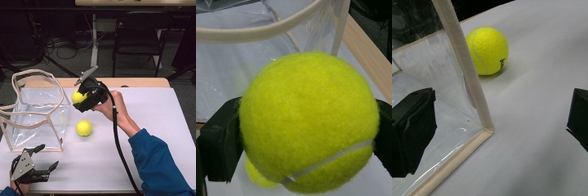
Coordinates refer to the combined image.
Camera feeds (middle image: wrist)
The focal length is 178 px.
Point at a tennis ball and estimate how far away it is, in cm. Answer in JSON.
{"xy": [309, 122], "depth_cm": 6.8}
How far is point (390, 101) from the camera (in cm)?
37.4
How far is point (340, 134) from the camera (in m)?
0.068
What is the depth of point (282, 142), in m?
0.068
